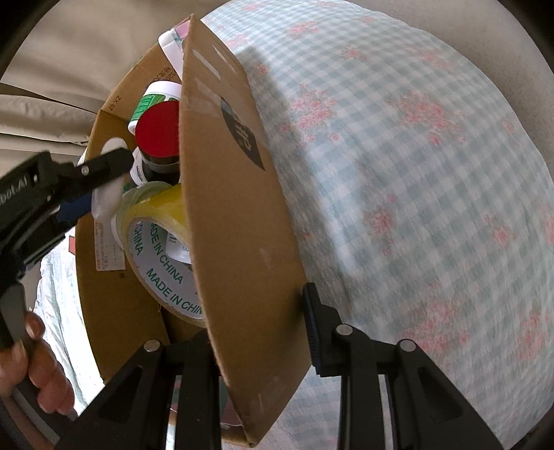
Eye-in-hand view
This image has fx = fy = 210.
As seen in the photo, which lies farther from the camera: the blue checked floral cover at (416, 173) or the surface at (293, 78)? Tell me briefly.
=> Probably the surface at (293, 78).
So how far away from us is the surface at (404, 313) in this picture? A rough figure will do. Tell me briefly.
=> Somewhere near 219 mm.
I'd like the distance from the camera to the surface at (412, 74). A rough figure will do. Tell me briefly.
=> Approximately 227 mm.
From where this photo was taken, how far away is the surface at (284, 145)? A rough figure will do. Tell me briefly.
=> Depth: 307 mm.
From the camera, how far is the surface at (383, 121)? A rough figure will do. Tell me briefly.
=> 247 mm, roughly.
